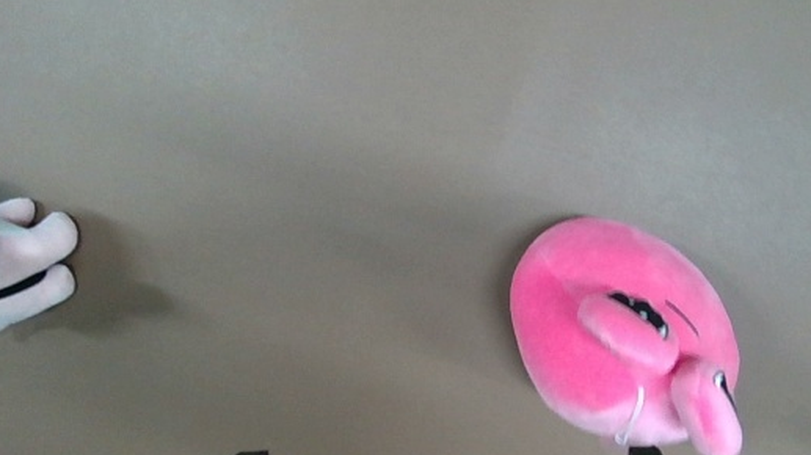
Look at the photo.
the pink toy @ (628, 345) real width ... 17 cm
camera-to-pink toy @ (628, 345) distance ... 35 cm
